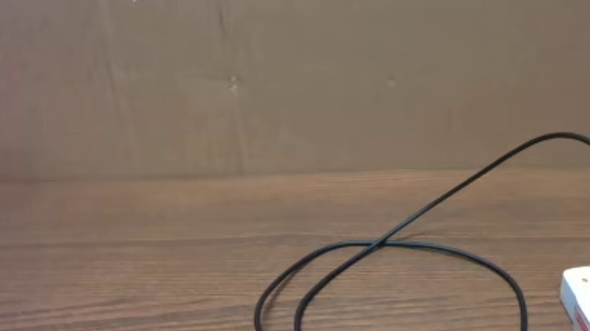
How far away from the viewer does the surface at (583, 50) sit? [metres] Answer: 0.534 m
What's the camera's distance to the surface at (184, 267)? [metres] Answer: 0.477 m
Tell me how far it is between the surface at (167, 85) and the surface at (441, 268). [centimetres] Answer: 40.1 cm
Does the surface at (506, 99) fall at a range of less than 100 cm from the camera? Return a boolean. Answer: true
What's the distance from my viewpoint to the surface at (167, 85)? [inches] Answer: 25.2 in
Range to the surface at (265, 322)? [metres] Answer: 0.389 m
